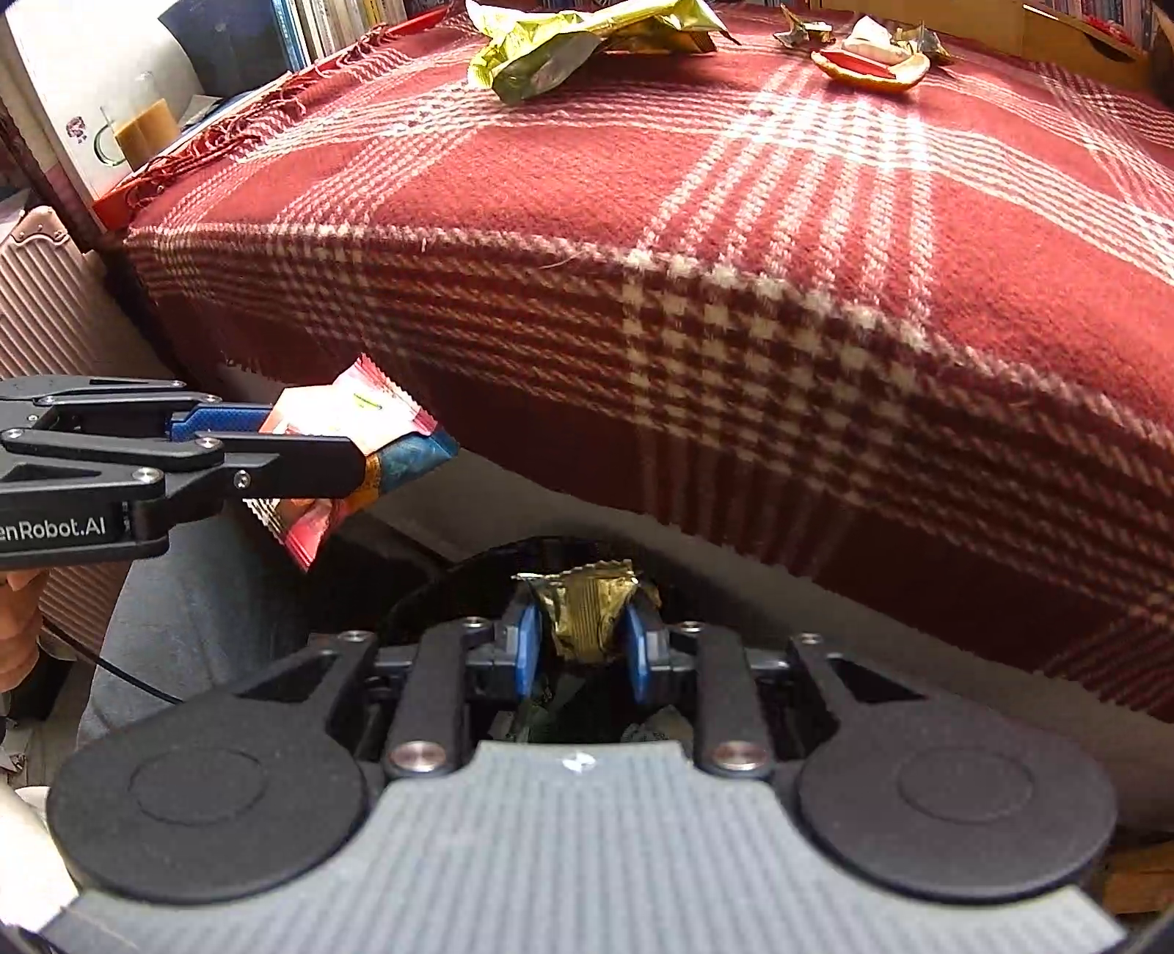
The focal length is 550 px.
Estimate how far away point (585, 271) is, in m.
0.161
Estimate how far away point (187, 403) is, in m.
0.155
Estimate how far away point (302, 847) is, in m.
0.037
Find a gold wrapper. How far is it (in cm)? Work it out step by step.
Location: (585, 601)
Opposite edges: (577, 568), (590, 663)
Span in pixels = sqrt((590 - 577)^2 + (663 - 568)^2) = 96 px
Real span: about 2.3 cm
Distance from the camera = focal length * real span / span in pixels = 550 * 2.3 / 96 = 13.2 cm
